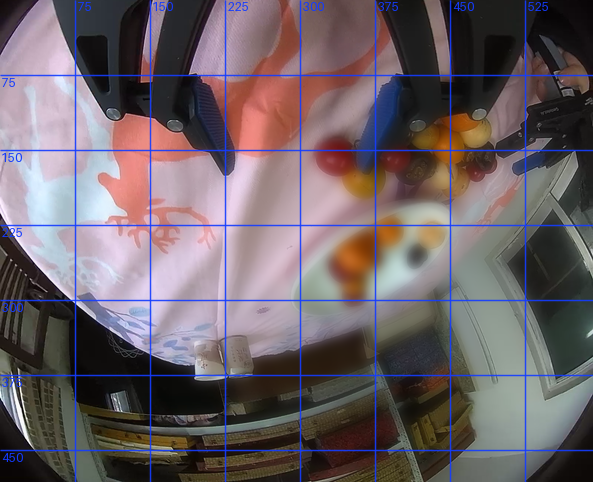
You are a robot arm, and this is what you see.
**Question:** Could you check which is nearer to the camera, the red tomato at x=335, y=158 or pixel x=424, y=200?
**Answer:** the red tomato at x=335, y=158

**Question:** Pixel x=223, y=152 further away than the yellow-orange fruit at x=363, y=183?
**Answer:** no

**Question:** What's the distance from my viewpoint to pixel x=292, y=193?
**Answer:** approximately 19.6cm

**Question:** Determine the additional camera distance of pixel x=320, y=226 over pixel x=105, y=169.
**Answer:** approximately 11.9cm

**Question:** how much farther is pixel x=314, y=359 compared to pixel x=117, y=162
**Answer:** approximately 100.9cm

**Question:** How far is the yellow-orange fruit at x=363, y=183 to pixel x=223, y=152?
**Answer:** approximately 11.3cm

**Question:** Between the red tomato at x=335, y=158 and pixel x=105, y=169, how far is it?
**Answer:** approximately 16.9cm

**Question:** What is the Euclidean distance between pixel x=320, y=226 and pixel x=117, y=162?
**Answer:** approximately 19.6cm

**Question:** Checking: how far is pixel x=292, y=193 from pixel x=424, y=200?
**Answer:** approximately 14.3cm

